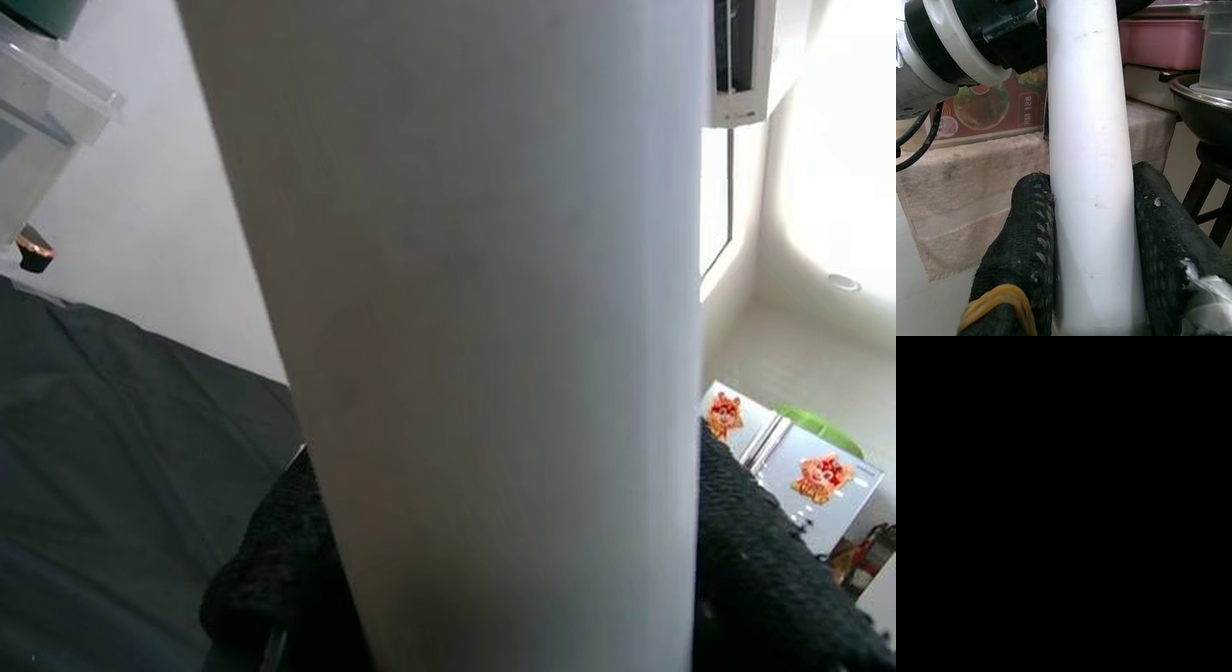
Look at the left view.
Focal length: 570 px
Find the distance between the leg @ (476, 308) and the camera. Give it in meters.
Roughly 0.050 meters from the viewpoint.
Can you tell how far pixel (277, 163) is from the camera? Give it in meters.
Close to 0.049 meters.
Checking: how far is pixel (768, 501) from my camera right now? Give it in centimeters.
6.6 centimeters, roughly.
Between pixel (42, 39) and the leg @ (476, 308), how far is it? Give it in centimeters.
Close to 41.5 centimeters.
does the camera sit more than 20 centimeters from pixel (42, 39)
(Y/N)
Y
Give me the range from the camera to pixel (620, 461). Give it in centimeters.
Maybe 5.7 centimeters.
